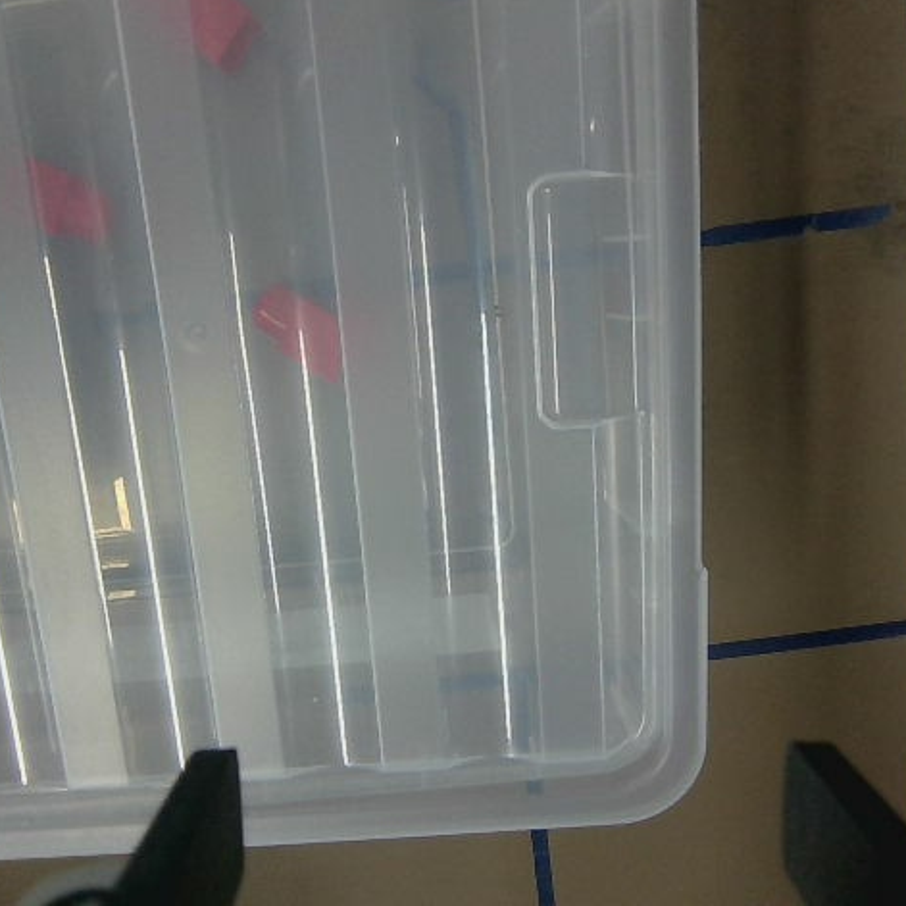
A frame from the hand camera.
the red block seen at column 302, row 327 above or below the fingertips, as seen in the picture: above
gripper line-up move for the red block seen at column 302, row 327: left by 73 mm, up by 88 mm
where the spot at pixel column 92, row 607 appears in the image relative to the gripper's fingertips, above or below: above
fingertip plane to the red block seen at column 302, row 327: 234 mm
